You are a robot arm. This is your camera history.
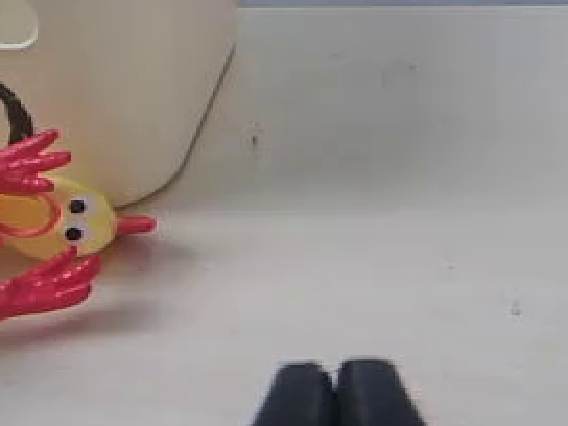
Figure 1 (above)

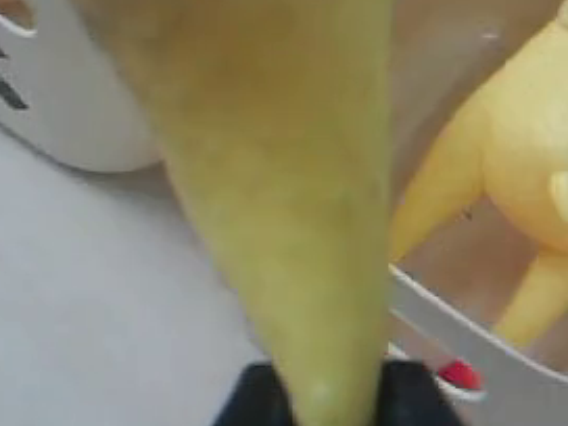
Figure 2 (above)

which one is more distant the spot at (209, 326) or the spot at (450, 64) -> the spot at (450, 64)
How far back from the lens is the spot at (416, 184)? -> around 15.9 inches
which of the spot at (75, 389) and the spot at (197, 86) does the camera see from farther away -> the spot at (75, 389)
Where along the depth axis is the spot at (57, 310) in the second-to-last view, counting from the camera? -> around 17.4 inches
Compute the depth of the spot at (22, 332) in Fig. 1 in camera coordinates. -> around 17.1 inches
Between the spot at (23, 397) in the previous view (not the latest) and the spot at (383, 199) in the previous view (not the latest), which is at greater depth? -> the spot at (383, 199) in the previous view (not the latest)
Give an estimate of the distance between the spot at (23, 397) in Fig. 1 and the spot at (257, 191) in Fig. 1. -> around 6.3 inches
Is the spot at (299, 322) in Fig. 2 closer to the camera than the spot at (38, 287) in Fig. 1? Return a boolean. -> true
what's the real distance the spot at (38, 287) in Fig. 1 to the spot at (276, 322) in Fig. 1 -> around 3.8 inches
